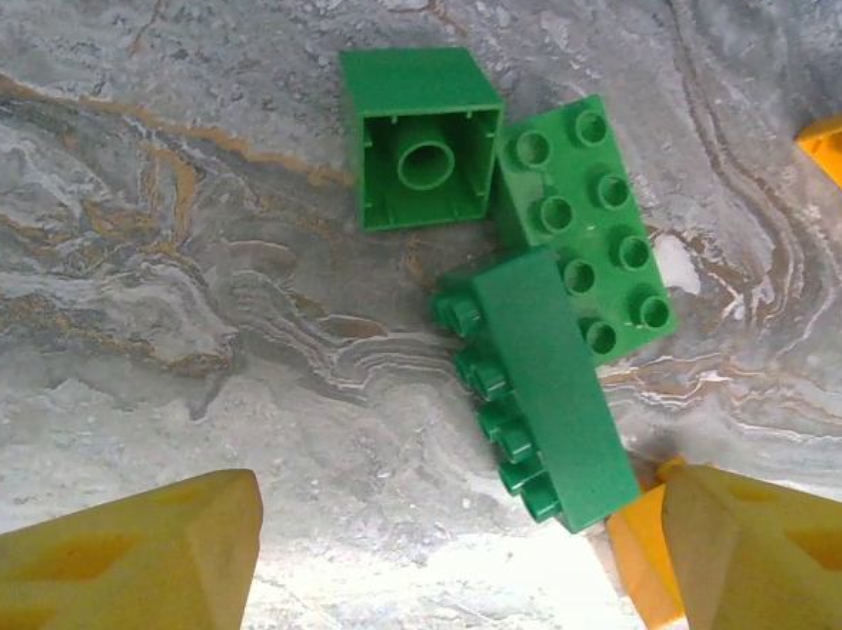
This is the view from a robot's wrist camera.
After a horizontal flip (left swapped with right), which half of the image would the green brick seen at column 563, row 197 be in, left or right?
left

Going left to right through the image, is the green brick seen at column 563, row 197 the first of the green brick seen at column 563, row 197 and the green lego seen at column 421, row 107 you would count?
no

